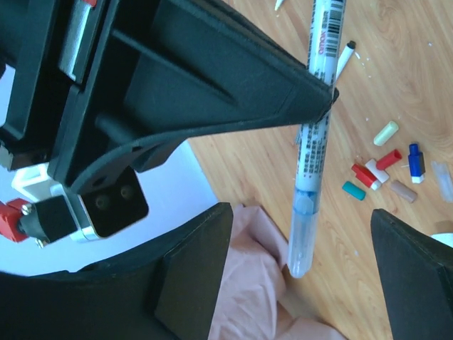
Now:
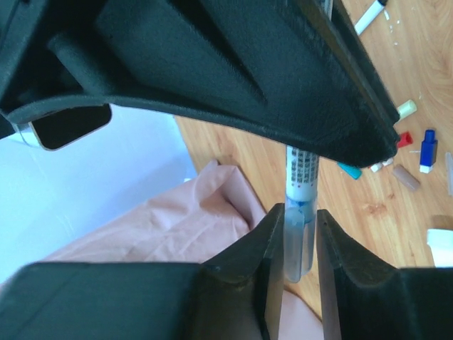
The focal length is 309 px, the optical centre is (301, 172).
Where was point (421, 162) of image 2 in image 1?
[411, 173]
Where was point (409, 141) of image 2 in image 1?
[399, 157]
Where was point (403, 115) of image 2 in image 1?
[388, 134]
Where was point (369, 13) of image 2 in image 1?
[343, 57]
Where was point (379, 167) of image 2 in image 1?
[379, 185]
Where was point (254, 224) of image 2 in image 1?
[283, 260]
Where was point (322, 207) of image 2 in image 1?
[338, 232]
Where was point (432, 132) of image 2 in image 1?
[415, 145]
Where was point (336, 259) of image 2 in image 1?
on the gripper
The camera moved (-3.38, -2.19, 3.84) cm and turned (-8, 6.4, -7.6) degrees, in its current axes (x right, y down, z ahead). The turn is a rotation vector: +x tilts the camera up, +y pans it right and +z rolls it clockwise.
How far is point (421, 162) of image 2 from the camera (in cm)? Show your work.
Match in image 1: (411, 173)
Lens distortion: small
With the camera's turn undone = (411, 173) rotated by (8, -6.4, 7.6) degrees = (376, 142)
Parallax in x = 376 - 421 = -45 px
Pixels from centre = 376 - 301 = 75 px
Depth = (focal length × move right - pixels from centre × move ahead) / parallax = (309 × (-3.38) - 75 × 3.84) / (-45) = (-1044.42 - 288) / (-45) = -1332.42 / (-45) = 29.6 cm
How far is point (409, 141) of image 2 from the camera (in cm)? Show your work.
Match in image 1: (399, 157)
Lens distortion: small
With the camera's turn undone = (399, 157) rotated by (8, -6.4, 7.6) degrees = (367, 125)
Parallax in x = 367 - 409 = -42 px
Pixels from centre = 367 - 301 = 66 px
Depth = (focal length × move right - pixels from centre × move ahead) / parallax = (309 × (-3.38) - 66 × 3.84) / (-42) = (-1044.42 - 253.44) / (-42) = -1297.86 / (-42) = 30.9 cm
